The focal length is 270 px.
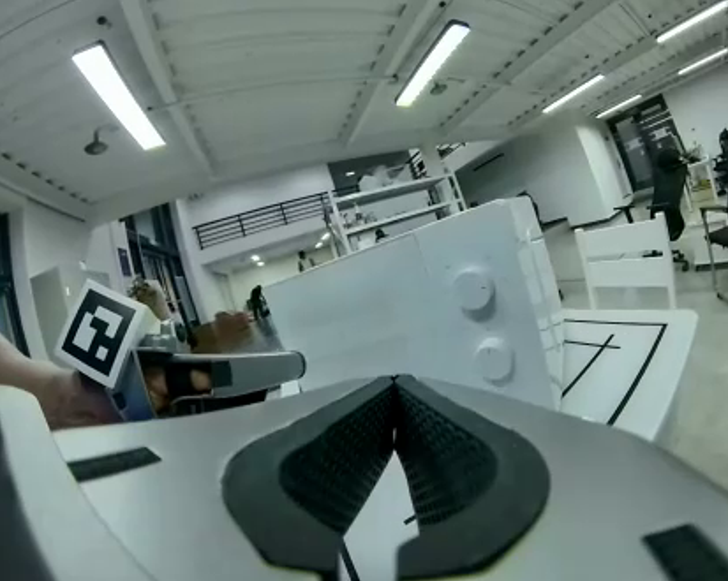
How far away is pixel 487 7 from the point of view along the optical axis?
1451 millimetres

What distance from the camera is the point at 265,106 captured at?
235.7 cm

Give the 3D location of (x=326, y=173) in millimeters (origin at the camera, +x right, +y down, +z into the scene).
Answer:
(-705, -2094, 4504)

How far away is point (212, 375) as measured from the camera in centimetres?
18.8

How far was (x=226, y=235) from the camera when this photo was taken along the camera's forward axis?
4604mm

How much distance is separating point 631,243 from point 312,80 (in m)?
2.840

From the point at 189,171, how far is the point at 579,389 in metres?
4.155

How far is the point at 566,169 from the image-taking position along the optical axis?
391.5 cm

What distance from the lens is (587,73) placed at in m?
2.539

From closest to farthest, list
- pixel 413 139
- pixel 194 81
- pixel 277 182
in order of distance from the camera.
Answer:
pixel 194 81 < pixel 413 139 < pixel 277 182

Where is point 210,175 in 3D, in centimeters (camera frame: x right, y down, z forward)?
(-203.3, -142.4, 304.7)

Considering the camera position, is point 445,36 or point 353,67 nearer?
point 445,36

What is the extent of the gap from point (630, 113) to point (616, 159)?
1084mm

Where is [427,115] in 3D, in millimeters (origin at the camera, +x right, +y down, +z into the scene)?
(949, -2713, 3490)

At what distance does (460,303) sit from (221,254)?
5.226 m

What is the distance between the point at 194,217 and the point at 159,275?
167.0 cm

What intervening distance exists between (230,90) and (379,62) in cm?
147.2

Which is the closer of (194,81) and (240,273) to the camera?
(194,81)

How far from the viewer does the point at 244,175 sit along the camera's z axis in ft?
10.768

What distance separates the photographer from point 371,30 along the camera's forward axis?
1.653 meters

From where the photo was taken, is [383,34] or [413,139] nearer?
[383,34]

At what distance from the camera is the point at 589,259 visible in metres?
0.855

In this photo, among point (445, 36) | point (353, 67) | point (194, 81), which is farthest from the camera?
point (353, 67)
